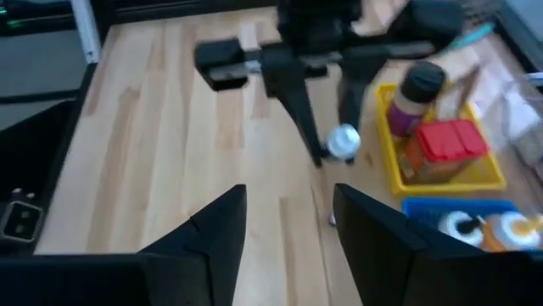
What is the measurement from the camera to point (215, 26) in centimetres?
54.4

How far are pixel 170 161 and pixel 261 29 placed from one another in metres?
0.31

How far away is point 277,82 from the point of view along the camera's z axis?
19.2 centimetres

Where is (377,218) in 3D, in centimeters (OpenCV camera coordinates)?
(2.9, 1.7, 7.4)

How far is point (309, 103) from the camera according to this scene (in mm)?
192

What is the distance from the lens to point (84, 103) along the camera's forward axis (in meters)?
0.47

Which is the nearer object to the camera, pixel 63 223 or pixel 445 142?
pixel 445 142

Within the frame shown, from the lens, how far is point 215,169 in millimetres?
388

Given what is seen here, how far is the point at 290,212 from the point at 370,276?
0.909 feet

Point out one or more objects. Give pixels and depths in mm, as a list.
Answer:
- red-lidded jar [441,152]: 283 mm
- yellow tray [454,187]: 291 mm

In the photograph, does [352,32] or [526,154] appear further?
[526,154]

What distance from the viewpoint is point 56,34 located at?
0.57 metres

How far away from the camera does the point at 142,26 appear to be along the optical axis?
561 mm

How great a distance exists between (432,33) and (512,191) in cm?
28.5

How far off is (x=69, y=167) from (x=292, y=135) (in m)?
0.34

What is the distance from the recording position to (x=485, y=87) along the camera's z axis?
0.42 m

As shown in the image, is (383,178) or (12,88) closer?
(383,178)

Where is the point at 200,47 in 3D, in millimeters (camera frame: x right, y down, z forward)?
(-47, -72, 189)
